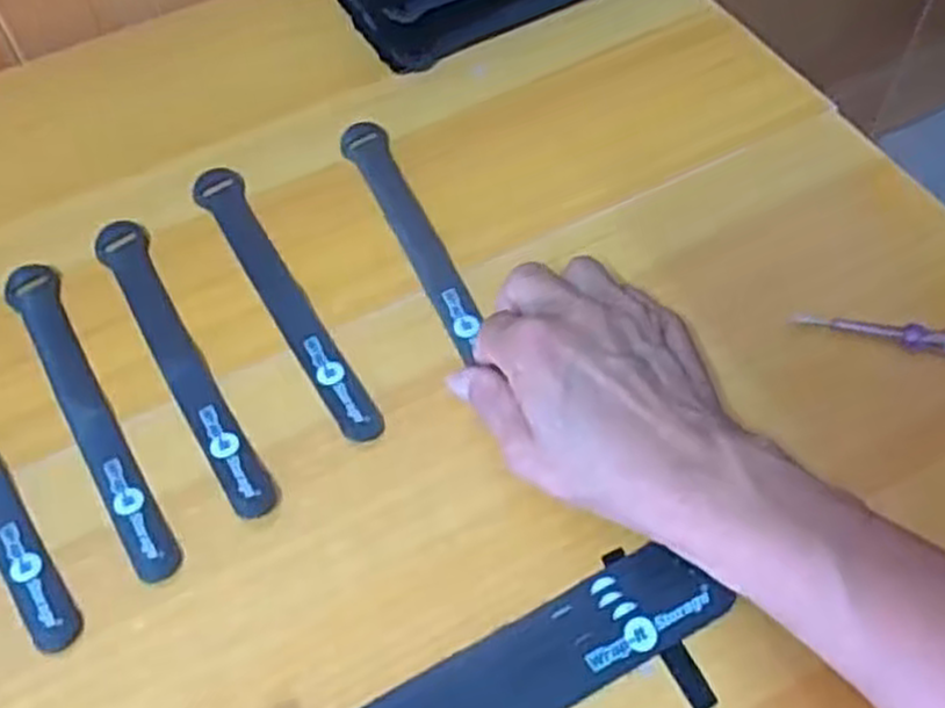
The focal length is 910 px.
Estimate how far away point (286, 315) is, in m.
0.467
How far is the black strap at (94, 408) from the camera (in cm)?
44.0
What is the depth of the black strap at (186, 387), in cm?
45.2
